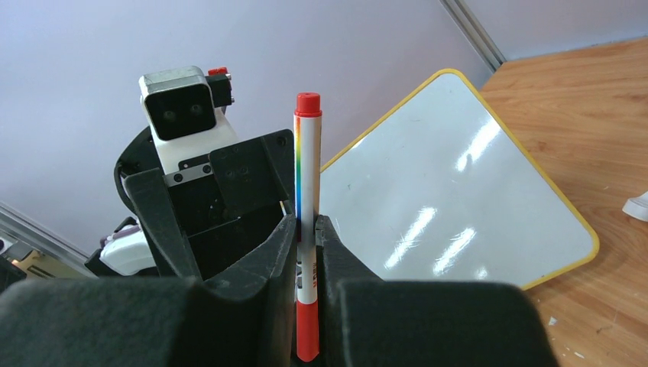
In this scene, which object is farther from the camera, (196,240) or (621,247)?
(621,247)

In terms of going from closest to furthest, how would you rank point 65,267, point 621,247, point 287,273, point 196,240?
point 287,273 → point 196,240 → point 621,247 → point 65,267

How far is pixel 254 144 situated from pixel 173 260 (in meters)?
0.10

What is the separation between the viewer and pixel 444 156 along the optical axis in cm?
42.2

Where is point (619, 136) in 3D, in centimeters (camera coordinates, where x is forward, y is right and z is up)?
(45.4, 41.6, 6.3)

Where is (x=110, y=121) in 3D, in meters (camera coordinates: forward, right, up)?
(0.689, -0.446, 0.126)

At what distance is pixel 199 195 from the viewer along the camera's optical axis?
0.733ft

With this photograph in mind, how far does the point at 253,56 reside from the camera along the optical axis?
0.73 m

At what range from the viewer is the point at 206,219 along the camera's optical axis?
22.6 cm

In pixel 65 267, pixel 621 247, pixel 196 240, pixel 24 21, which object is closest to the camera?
pixel 196 240

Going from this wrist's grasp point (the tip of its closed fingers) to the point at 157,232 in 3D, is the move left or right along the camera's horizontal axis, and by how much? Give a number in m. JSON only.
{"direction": "left", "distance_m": 0.087}

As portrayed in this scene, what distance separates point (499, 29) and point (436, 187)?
0.58 m

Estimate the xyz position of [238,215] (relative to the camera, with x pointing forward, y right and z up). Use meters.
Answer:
(0.231, -0.058, -0.024)

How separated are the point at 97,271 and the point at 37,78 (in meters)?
0.44

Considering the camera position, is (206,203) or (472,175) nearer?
(206,203)

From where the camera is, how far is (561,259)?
1.204ft

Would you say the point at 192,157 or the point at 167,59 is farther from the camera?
the point at 167,59

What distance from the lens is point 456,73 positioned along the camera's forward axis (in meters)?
0.41

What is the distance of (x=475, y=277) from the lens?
41.1cm

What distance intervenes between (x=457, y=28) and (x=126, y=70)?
0.78 m

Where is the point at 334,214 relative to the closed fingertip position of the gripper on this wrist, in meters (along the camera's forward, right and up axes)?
(0.355, 0.026, -0.031)

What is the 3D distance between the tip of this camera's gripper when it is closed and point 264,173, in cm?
9.3

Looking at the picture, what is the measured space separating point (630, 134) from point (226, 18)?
736 millimetres

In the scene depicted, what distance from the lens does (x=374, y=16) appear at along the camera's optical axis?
0.78 metres

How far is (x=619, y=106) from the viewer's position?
1.595 feet

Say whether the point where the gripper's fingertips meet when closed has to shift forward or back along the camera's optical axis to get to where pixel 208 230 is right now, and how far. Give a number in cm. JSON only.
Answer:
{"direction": "forward", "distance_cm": 7.7}

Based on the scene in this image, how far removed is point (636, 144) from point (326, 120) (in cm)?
55.5
